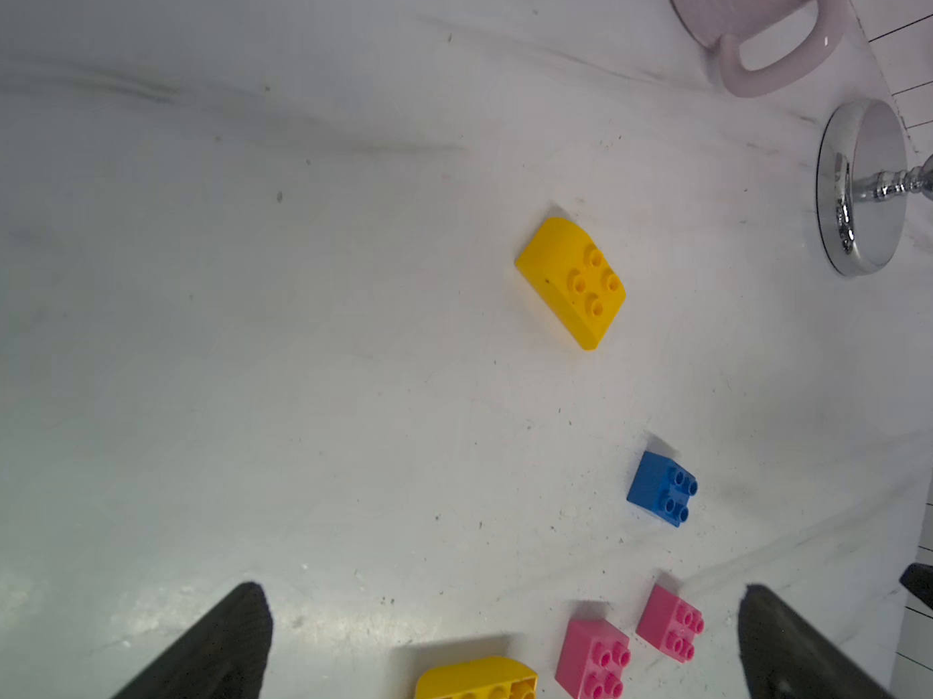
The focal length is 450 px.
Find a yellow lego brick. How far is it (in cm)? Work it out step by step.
Position in the image: (562, 263)
Edge pixels: (546, 303), (604, 256)
Size in the image = sqrt((604 - 546)**2 + (303 - 256)**2) = 75 px
Actual size ~ 3.7 cm
Distance from the camera = focal length * actual size / size in the image = 450 * 3.7 / 75 = 22.2 cm
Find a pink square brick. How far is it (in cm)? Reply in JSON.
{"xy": [670, 626], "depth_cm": 28.6}
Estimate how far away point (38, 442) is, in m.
0.133
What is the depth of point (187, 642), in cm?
7.5
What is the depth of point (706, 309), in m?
0.320
